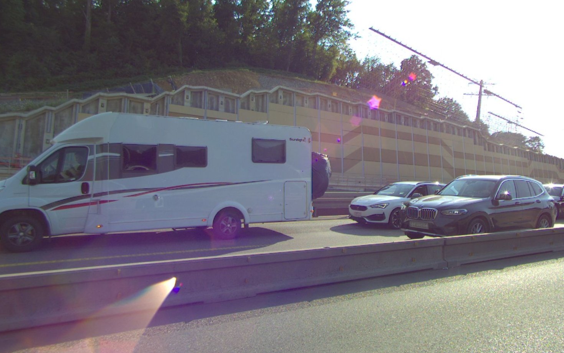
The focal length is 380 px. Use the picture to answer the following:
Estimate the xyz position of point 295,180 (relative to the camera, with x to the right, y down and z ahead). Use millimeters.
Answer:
(341, 99, 9864)

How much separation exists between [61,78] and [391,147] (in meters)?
59.5

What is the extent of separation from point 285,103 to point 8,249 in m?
53.6

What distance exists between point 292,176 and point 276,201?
0.77 metres

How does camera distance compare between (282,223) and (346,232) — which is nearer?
(346,232)

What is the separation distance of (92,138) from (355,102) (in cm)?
6439

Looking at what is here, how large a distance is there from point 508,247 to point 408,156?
70838 millimetres

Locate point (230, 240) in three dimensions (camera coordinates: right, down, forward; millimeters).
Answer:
(-1146, 1381, 8508)

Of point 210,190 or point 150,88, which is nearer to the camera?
point 210,190

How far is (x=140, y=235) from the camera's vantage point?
8825 mm

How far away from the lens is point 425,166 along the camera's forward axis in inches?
3068

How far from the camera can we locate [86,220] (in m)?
7.60

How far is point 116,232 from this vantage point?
361 inches

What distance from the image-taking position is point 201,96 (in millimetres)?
51329

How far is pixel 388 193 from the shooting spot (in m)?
12.0

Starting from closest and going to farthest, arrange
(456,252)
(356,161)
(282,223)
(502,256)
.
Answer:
(456,252) < (502,256) < (282,223) < (356,161)

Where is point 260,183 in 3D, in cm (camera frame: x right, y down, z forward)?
(-53, 17, 938)

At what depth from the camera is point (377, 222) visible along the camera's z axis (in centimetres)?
1236

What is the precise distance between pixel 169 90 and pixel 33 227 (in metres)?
43.8

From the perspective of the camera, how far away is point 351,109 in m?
68.3

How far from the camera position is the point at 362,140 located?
2663 inches

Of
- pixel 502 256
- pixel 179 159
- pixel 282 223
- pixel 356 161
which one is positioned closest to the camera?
pixel 502 256

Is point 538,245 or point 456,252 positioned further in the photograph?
point 538,245
